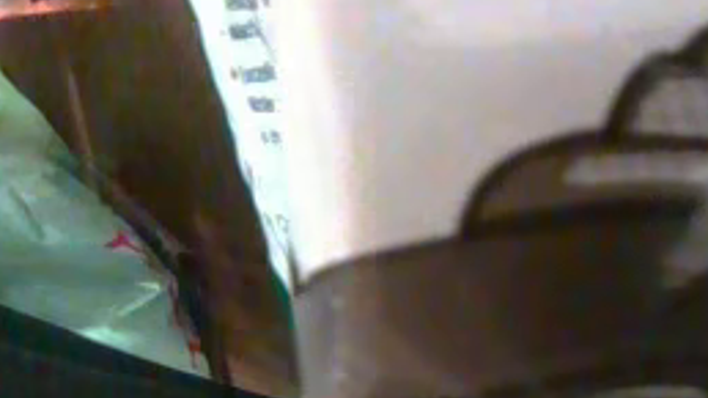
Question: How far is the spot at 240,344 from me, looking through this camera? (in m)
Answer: 0.171

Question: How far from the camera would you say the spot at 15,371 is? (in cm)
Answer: 13.1

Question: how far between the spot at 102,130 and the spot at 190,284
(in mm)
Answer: 39

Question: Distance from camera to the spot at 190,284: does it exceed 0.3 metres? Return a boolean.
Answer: false

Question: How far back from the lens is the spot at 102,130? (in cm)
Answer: 19.6

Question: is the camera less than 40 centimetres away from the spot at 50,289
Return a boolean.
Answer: true

